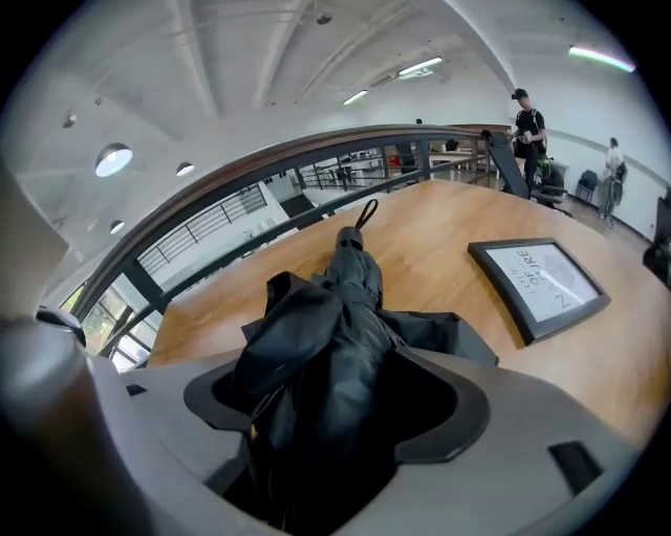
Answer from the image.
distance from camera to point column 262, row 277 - 0.26m
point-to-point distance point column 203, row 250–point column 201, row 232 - 0.70m
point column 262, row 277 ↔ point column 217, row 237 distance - 6.33m
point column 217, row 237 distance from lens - 4.92m
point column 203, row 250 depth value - 4.71m
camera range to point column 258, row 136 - 4.27m
